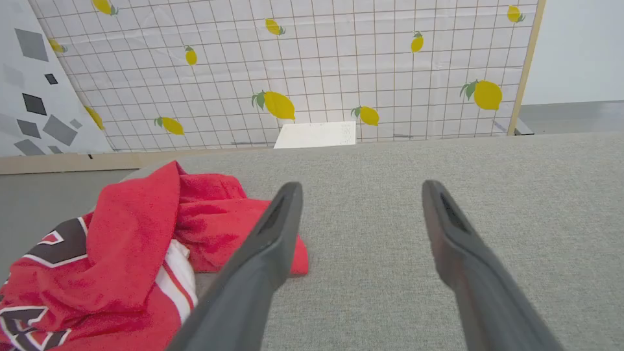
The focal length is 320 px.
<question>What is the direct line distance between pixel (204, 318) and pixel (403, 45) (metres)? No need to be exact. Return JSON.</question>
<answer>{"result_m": 0.83}</answer>
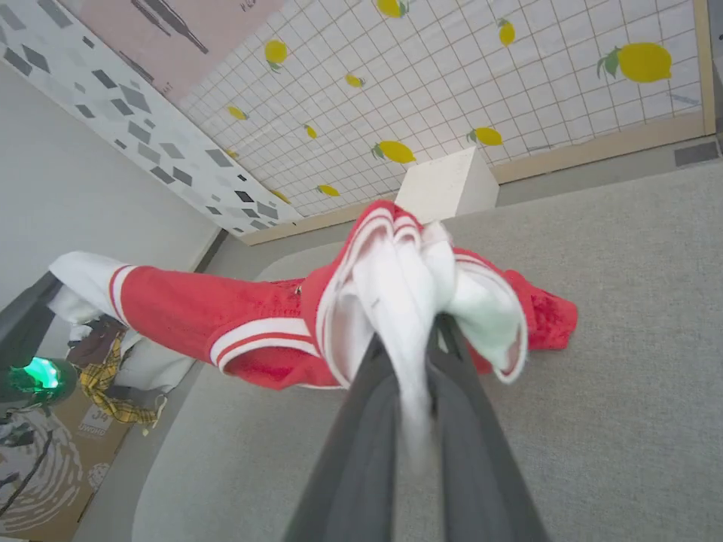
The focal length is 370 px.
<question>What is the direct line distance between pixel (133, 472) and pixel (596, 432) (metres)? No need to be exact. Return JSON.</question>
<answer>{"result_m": 1.73}</answer>
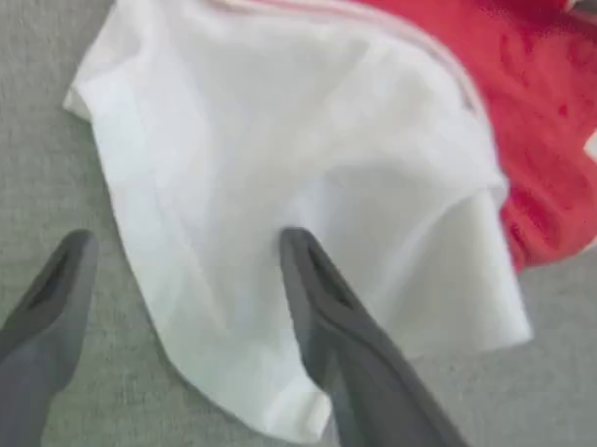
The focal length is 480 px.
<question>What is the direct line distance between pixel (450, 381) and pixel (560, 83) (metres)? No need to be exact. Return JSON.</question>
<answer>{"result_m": 0.11}</answer>
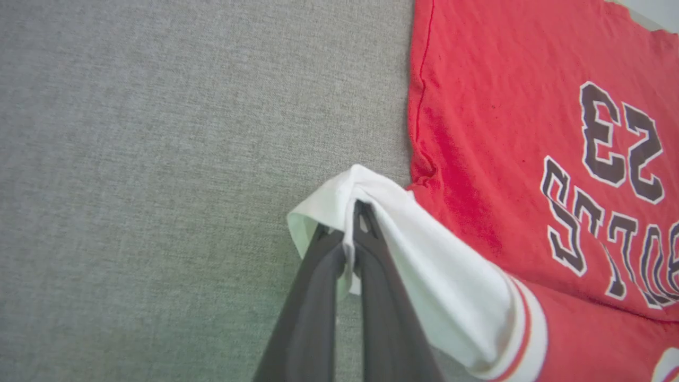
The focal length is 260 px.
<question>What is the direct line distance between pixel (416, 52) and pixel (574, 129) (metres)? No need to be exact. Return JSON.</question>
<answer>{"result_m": 0.13}</answer>
